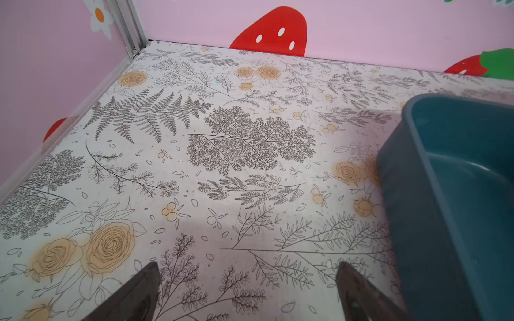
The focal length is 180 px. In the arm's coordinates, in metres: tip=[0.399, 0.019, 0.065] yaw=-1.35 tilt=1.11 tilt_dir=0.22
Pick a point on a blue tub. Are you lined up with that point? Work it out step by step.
Blue tub: pixel (447, 153)
Spot straight below the gripper: (247, 285)
Offset right in the image ~ 0.232 m
Offset up in the image ~ 0.121 m
Image right, in the arm's axes = (cos(yaw), sin(yaw)) = (cos(-1.35), sin(-1.35)) = (0.219, -0.976)
Image up, in the arm's axes = (-sin(yaw), cos(yaw)) = (0.976, 0.219)
Move = offset right * image right + offset up * image up = 0.232 * (0.219, -0.976) + 0.121 * (0.976, 0.219) = (0.169, -0.200) m
Goal = tip + move = (0.399, 0.019) + (0.169, -0.200) = (0.568, -0.181) m
Length of the move = sqrt(0.169**2 + (-0.200)**2) = 0.262 m
Lined up (within 0.02 m)? 0.262 >= 0.02, so no
